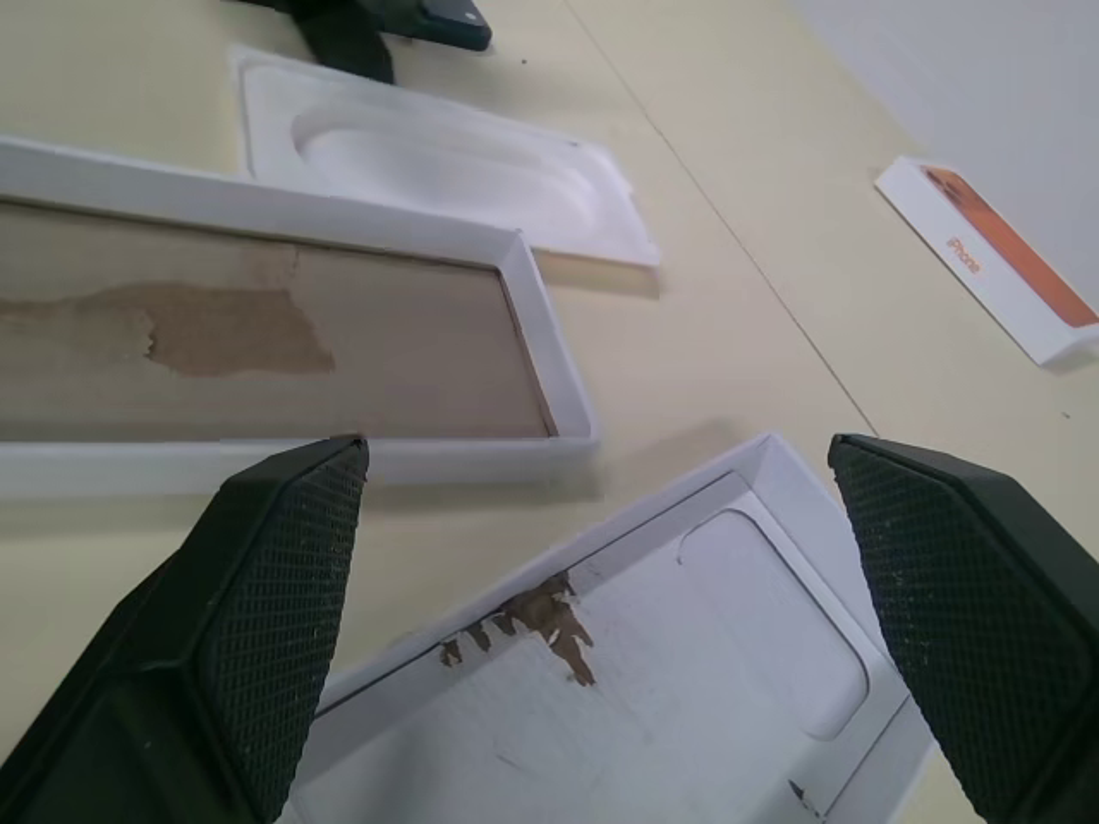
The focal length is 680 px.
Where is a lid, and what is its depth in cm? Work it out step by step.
Location: (333, 133)
Opposite edges: (242, 112), (634, 207)
Apparent span = sqrt((634 - 242)^2 + (207 - 112)^2) = 403 px
True span: about 18.1 cm
Depth = focal length * true span / apparent span = 680 * 18.1 / 403 = 30.5 cm
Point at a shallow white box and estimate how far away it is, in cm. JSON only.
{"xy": [746, 699], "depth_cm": 20.9}
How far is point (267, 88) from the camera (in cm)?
26.8
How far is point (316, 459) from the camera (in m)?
0.08
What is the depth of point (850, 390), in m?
0.33
